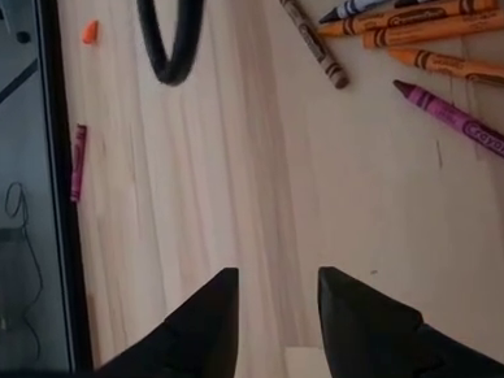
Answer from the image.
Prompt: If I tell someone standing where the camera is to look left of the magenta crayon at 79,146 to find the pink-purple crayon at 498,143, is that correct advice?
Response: No.

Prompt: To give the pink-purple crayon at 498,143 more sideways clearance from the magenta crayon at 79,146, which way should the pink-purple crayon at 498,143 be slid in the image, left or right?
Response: Right.

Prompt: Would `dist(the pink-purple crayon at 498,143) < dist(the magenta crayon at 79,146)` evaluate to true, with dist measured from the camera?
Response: Yes.

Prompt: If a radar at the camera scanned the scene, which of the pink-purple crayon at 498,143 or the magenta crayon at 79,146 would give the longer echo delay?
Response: The magenta crayon.

